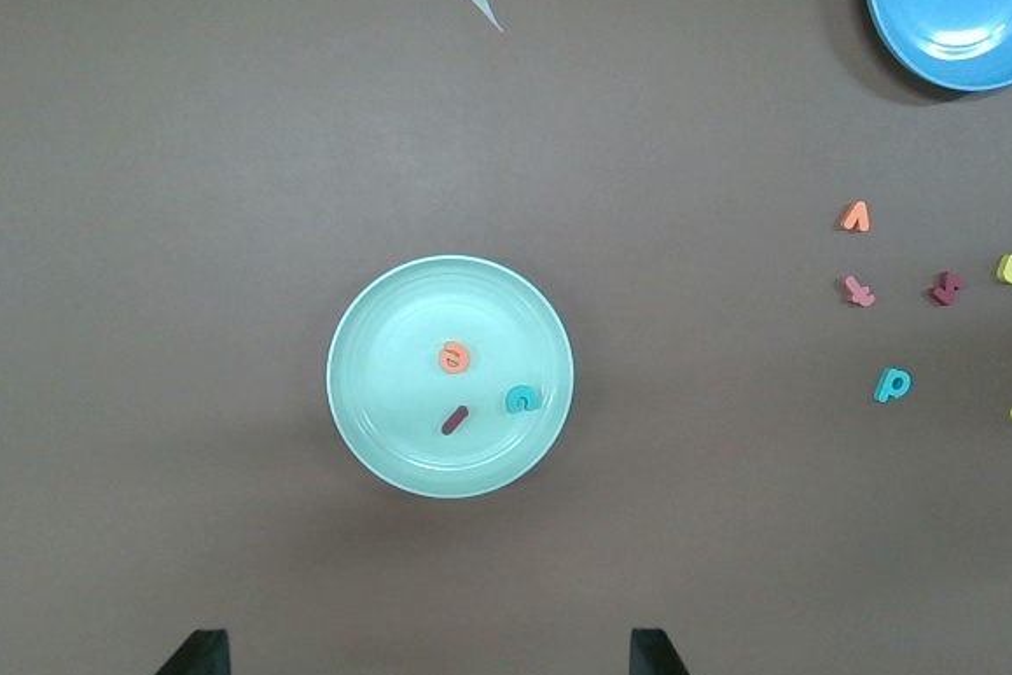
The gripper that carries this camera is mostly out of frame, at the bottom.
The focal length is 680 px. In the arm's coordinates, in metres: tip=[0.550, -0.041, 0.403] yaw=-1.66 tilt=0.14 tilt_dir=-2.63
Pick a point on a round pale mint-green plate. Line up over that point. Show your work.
Round pale mint-green plate: pixel (390, 392)
Where the gripper would land: (423, 364)
Offset right in the image ≈ -0.028 m
Offset up in the image ≈ -0.023 m
Image right, in the arm's axes = (cos(yaw), sin(yaw)) = (cos(-1.66), sin(-1.66)) = (-0.089, -0.996)
Image up, in the arm's axes = (-sin(yaw), cos(yaw)) = (0.996, -0.089)
Move = offset right × image right + offset up × image up = -0.028 × (-0.089, -0.996) + (-0.023) × (0.996, -0.089) = (-0.020, 0.030) m
Target = tip + move = (0.550, -0.041) + (-0.020, 0.030) = (0.530, -0.011) m
Distance to move = √((-0.020)² + 0.030²) = 0.036 m
Already lined up (within 0.02 m)? 0.036 ≥ 0.02, so no
